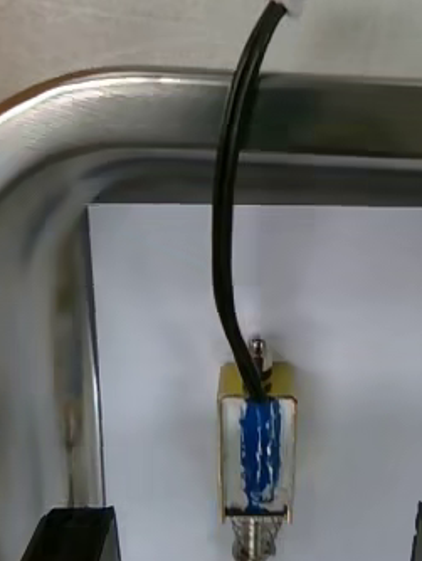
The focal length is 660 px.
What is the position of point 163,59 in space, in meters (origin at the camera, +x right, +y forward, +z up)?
(-0.009, 0.123, 0.042)

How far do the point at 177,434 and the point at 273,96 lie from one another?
0.08 metres

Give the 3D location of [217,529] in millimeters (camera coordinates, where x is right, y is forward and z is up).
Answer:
(2, 157, -56)

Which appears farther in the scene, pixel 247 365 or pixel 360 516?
pixel 360 516

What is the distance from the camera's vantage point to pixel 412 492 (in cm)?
15.2

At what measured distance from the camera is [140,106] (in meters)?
0.10

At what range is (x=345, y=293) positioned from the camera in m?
0.14

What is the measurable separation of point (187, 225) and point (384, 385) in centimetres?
5.5

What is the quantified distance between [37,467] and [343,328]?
6.6cm

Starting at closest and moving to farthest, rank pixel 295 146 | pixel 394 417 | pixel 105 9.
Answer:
pixel 295 146 → pixel 105 9 → pixel 394 417

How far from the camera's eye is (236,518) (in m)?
0.14

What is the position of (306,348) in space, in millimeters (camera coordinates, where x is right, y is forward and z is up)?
(20, 140, -14)

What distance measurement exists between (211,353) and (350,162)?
0.06 meters

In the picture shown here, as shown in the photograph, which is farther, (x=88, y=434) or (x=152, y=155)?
(x=88, y=434)

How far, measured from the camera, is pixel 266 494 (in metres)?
0.14

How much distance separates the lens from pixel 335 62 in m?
0.12

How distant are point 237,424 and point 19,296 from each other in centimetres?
4.8

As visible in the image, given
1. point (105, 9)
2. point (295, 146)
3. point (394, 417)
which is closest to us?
point (295, 146)

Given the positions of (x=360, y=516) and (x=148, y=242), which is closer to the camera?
(x=148, y=242)

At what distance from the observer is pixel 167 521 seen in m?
0.16

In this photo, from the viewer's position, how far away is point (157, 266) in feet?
0.44

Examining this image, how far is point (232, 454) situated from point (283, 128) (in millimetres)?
69

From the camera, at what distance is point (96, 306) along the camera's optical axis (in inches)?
5.42
